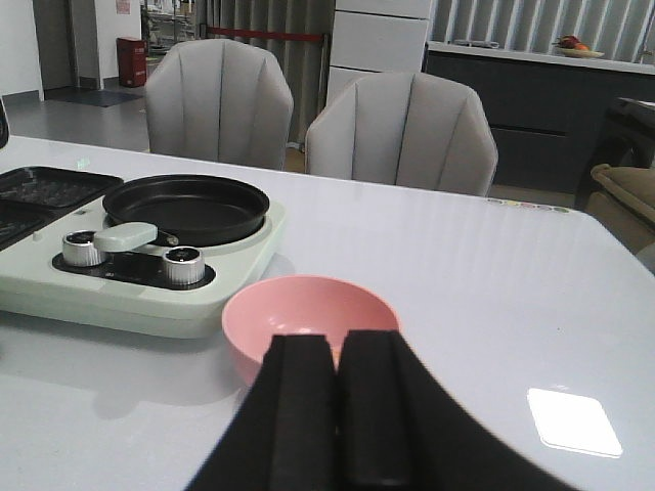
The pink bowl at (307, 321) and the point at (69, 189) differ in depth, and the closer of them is the pink bowl at (307, 321).
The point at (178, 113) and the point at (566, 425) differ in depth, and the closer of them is the point at (566, 425).
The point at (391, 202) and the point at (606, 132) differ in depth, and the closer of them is the point at (391, 202).
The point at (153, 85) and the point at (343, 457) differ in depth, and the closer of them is the point at (343, 457).
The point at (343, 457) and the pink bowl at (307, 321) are 345 millimetres apart.
